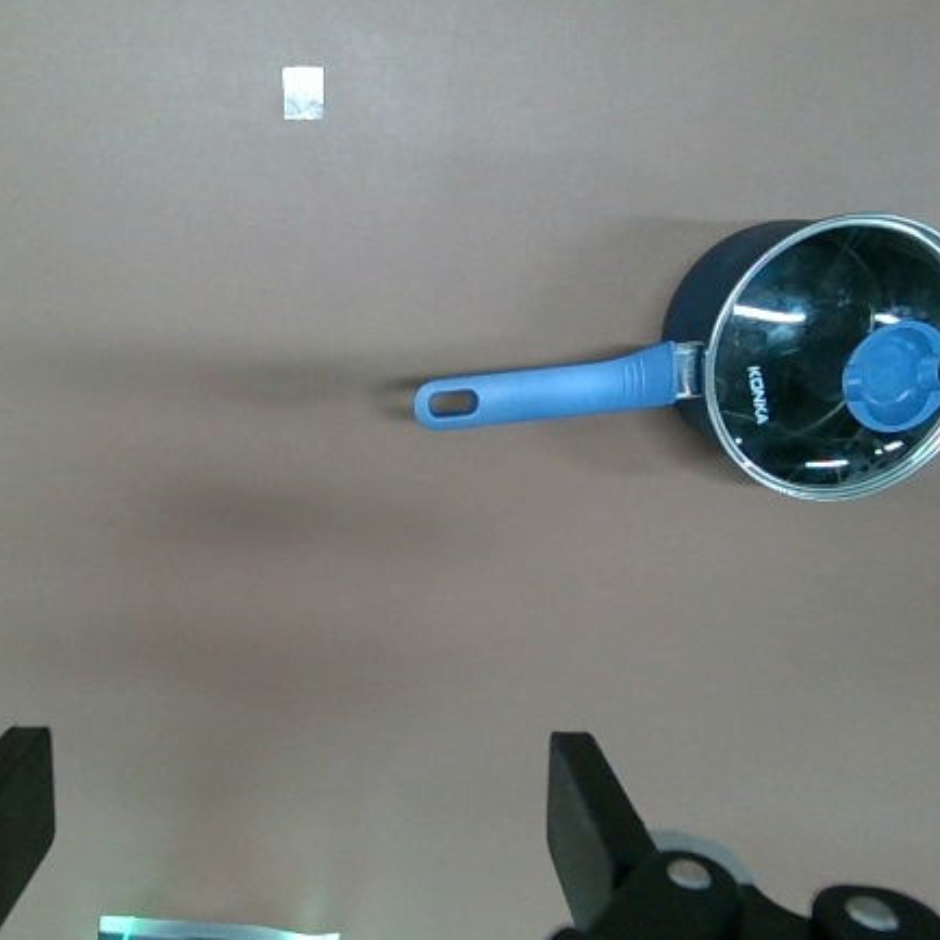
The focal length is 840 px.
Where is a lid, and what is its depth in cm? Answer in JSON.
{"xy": [845, 359], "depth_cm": 51.4}
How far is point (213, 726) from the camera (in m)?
0.63
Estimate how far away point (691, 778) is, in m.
0.66
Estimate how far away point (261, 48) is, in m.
0.51
